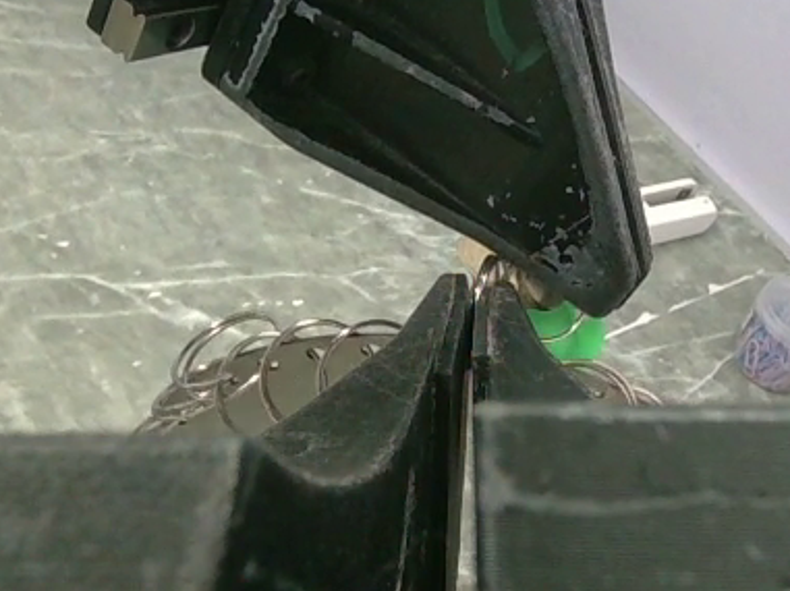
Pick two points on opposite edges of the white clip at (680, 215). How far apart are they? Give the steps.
Actual size ≈ 4.6 cm
Edge pixels: (672, 180), (686, 236)
Size in the image = sqrt((686 - 672)^2 + (236 - 180)^2) = 58 px
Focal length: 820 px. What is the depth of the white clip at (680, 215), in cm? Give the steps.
Depth = focal length * actual size / size in the image = 820 * 4.6 / 58 = 65.0 cm
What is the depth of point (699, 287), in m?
0.609
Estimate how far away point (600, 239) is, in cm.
15.1
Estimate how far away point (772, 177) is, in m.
0.697
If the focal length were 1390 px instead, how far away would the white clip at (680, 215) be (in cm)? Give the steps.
Depth = focal length * actual size / size in the image = 1390 * 4.6 / 58 = 110.2 cm
